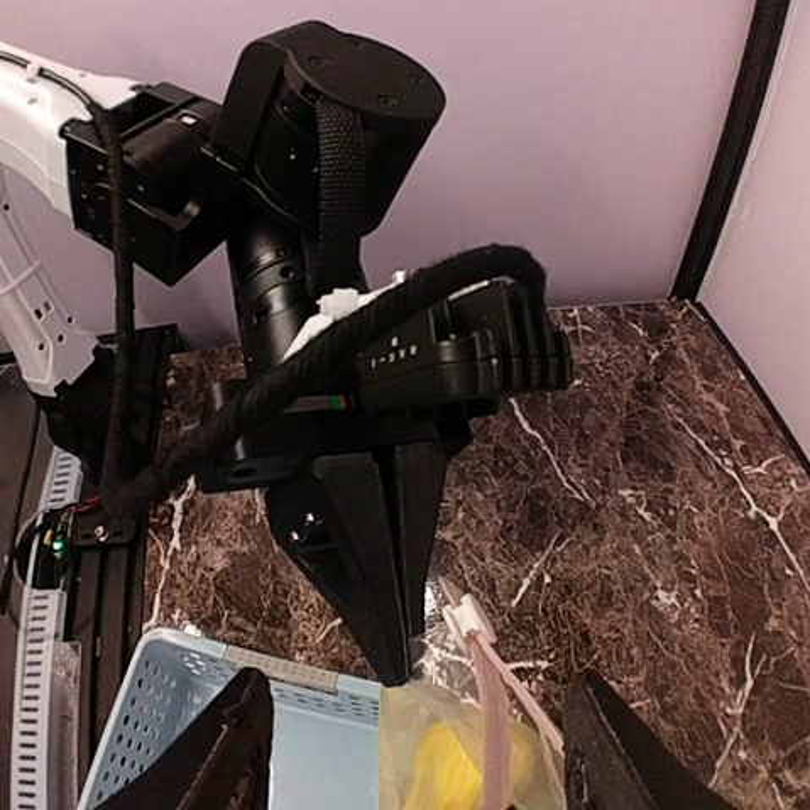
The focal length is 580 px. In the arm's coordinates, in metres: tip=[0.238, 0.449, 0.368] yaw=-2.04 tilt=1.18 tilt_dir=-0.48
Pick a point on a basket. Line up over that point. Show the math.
Basket: at (325, 709)
Going straight down, the gripper lands at: (400, 801)
Gap right in the image ≈ -0.057 m
Gap up in the image ≈ 0.069 m
Image right, in the arm's axes = (cos(yaw), sin(yaw)) = (cos(-2.04), sin(-2.04)) = (-0.452, -0.892)
Image up, in the arm's axes = (-sin(yaw), cos(yaw)) = (0.892, -0.452)
Move = gap right × image right + gap up × image up = -0.057 × (-0.452, -0.892) + 0.069 × (0.892, -0.452) = (0.087, 0.020) m
Target = tip + move = (0.238, 0.449) + (0.087, 0.020) = (0.325, 0.469) m
Distance to move = √(0.087² + 0.020²) = 0.089 m
Lined up before moving (within 0.02 m)? 0.089 ≥ 0.02, so no
